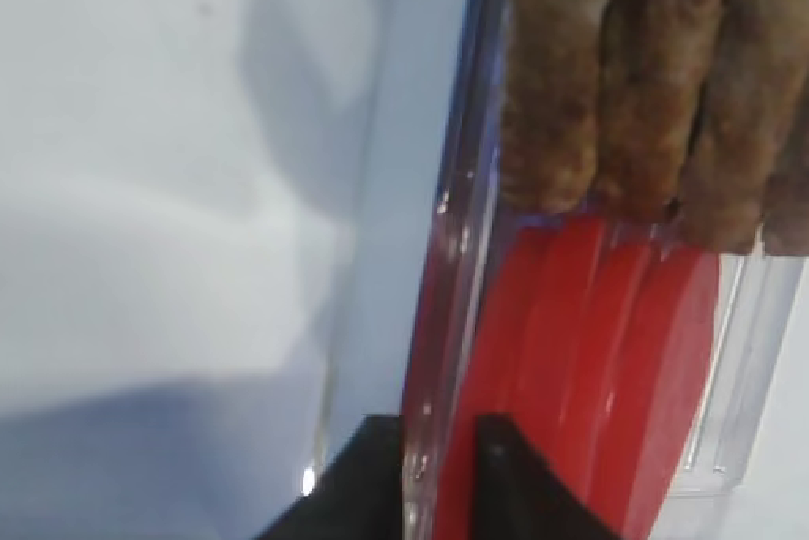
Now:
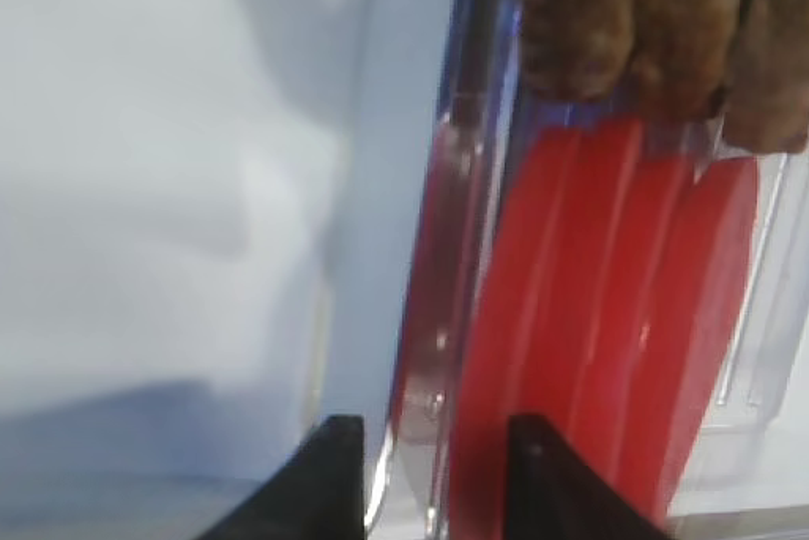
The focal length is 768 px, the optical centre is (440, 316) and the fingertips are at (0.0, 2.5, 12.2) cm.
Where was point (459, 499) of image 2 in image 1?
out of view
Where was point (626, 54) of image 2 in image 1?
[590, 180]
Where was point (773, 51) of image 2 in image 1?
[719, 176]
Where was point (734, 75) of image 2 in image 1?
[685, 192]
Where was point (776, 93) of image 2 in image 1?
[724, 209]
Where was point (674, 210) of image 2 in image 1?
[636, 295]
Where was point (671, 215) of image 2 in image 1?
[633, 299]
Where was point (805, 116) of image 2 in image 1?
[751, 225]
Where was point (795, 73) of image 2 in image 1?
[739, 194]
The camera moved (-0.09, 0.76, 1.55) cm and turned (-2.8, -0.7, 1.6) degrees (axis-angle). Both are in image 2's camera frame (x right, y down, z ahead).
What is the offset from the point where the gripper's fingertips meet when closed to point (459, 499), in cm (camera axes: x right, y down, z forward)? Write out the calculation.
Same point in image 1: out of view, so can't triangulate
Depth: about 12.5 cm
Right of the camera = (x - centre x) * depth / focal length = (459 - 440) * 12.5 / 768 = 0.3 cm
Down from the camera = (y - centre y) * depth / focal length = (499 - 316) * 12.5 / 768 = 3.0 cm
From the fingertips = (right, down, depth) - fingertips = (0.3, 3.0, 12.5) - (0.0, 2.5, 12.2) = (0.3, 0.5, 0.3) cm
Is that point where the fingertips would close? yes
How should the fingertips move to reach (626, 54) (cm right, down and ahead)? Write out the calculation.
Same point in image 1: (590, 180)
Lens distortion: small
Corrected for the turn = (590, 180) rotated by (2.8, 0.7, -1.6) degrees = (597, 136)
Disparity in y = 136 - 54 = 82 px
Pixels from centre = 136 - 316 = -180 px
Depth = (focal length * move down - pixels from centre * move ahead) / disparity = (768 * 0.76 - (-180) * 1.55) / 82 = (583.68 - (-279)) / 82 = 862.68 / 82 = 10.5 cm
Right of the camera = (x - centre x) * depth / focal length = (626 - 440) * 10.5 / 768 = 2.5 cm
Down from the camera = (y - centre y) * depth / focal length = (54 - 316) * 10.5 / 768 = -3.6 cm
From the fingertips = (right, down, depth) - fingertips = (2.5, -3.6, 10.5) - (0.0, 2.5, 12.2) = (2.5, -6.1, -1.7) cm
Is that point where the fingertips would close? no
